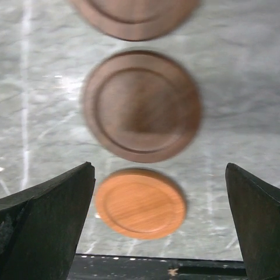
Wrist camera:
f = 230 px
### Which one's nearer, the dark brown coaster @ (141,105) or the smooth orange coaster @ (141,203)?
The dark brown coaster.

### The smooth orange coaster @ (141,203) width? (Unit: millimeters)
About 89 mm.

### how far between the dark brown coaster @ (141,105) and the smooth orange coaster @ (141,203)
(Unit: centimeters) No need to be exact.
About 10 cm.

